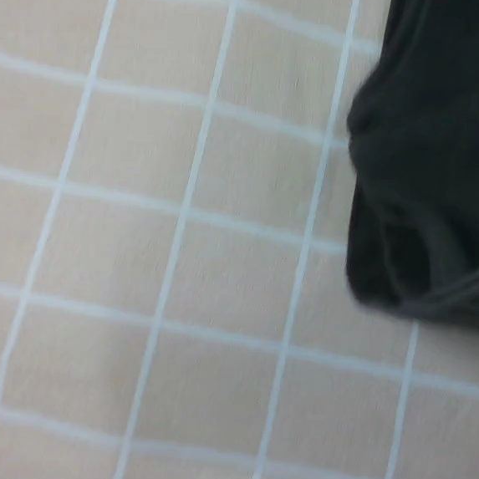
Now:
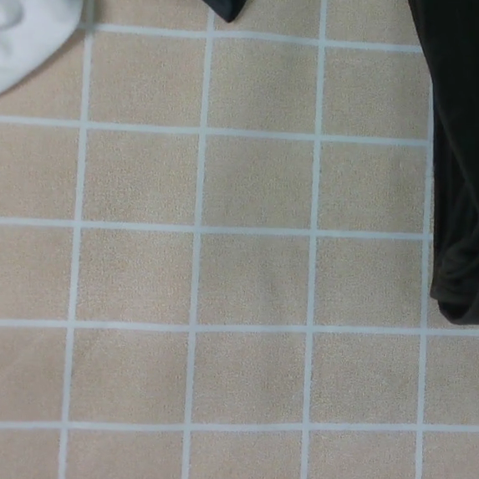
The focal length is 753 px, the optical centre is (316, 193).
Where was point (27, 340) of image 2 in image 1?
[45, 87]
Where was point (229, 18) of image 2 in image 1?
out of view
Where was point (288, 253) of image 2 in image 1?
[328, 61]
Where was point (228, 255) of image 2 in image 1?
[267, 49]
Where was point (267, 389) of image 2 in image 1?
[283, 192]
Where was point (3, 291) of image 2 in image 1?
[32, 33]
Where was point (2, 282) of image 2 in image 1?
[33, 24]
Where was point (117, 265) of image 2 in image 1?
[153, 33]
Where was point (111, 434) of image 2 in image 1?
[112, 203]
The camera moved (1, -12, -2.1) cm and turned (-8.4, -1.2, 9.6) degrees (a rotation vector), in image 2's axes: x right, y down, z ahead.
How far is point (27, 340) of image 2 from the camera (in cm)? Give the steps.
Match in image 1: (45, 87)
Lens distortion: small
Corrected for the turn = (45, 87) rotated by (8.4, 1.2, -9.6) degrees = (32, 20)
Shift in y = 20 - 340 = -320 px
Pixels from centre = 20 - 193 = -173 px
Depth = (focal length * move down - pixels from centre * move ahead) / shift = (753 * (-12) - (-173) * (-2.1)) / (-320) = (-9036 - 363.3) / (-320) = -9399.3 / (-320) = 29.4 cm
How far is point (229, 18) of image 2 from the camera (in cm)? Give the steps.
Match in image 1: out of view, so can't triangulate
Estimated depth ~ 29.5 cm
